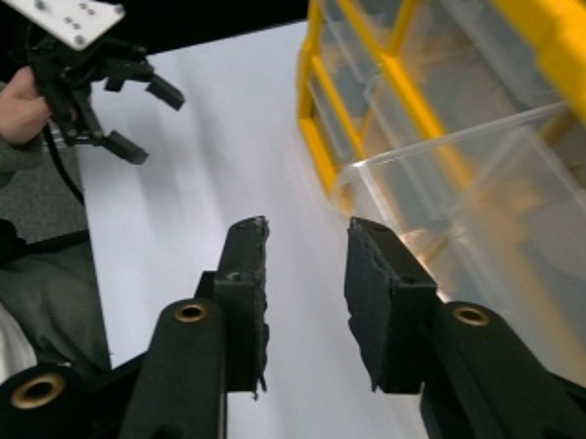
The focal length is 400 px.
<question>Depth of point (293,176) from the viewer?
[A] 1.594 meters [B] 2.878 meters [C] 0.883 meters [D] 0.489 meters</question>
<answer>[D] 0.489 meters</answer>
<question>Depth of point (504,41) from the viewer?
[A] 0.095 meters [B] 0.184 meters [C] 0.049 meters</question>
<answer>[B] 0.184 meters</answer>
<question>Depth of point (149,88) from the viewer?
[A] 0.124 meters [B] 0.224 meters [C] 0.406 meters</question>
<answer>[C] 0.406 meters</answer>
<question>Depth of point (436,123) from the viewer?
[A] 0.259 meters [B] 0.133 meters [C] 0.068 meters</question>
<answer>[A] 0.259 meters</answer>
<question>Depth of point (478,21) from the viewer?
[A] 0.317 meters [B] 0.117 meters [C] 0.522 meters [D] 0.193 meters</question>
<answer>[D] 0.193 meters</answer>
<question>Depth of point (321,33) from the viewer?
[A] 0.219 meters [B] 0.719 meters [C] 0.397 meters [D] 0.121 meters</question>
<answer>[C] 0.397 meters</answer>
